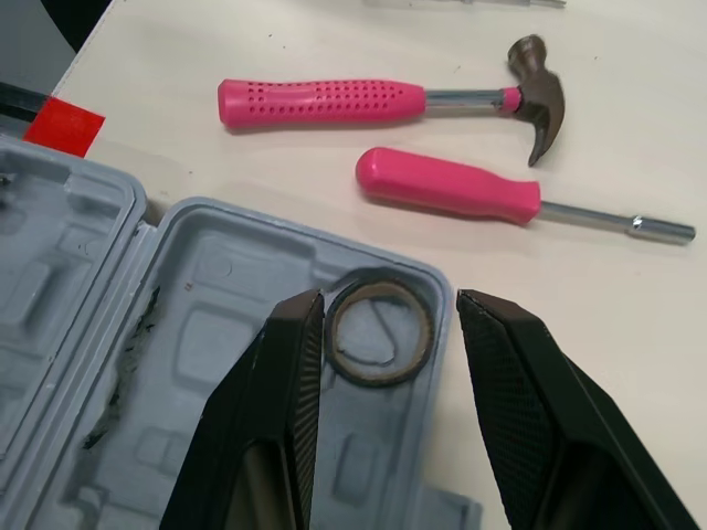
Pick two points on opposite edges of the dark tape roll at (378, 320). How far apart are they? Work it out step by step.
Physical span: about 4.4 cm
Edge pixels: (378, 274), (378, 387)
Apparent span = 387 - 274 = 113 px
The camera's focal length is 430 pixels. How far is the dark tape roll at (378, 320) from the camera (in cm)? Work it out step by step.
Distance from the camera = focal length * physical span / apparent span = 430 * 4.4 / 113 = 16.7 cm
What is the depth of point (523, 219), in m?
0.207
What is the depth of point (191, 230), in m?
0.177
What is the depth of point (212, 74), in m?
0.219
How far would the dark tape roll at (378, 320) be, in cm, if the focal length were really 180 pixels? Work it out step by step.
Distance from the camera = focal length * physical span / apparent span = 180 * 4.4 / 113 = 7.0 cm
